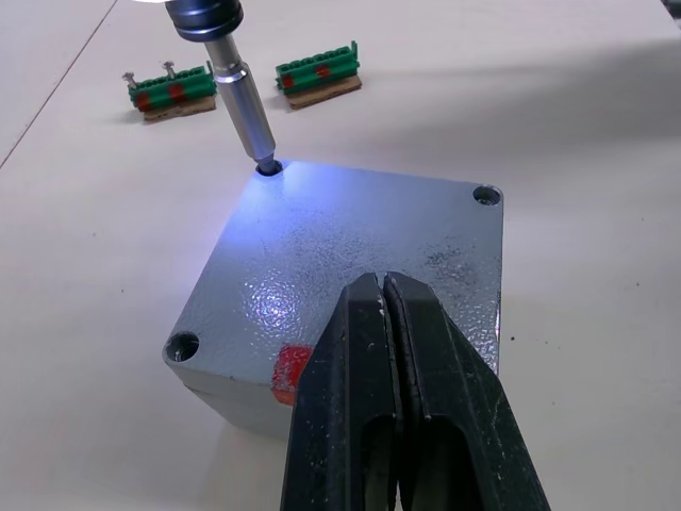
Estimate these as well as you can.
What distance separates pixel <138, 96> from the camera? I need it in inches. 10.0 inches.
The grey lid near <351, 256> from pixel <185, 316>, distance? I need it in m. 0.046 metres.
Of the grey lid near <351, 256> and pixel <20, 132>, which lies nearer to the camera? The grey lid near <351, 256>.
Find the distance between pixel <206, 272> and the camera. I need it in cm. 11.4 centimetres.
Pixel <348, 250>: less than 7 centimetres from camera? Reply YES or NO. NO.
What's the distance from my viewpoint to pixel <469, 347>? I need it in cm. 7.1 centimetres.
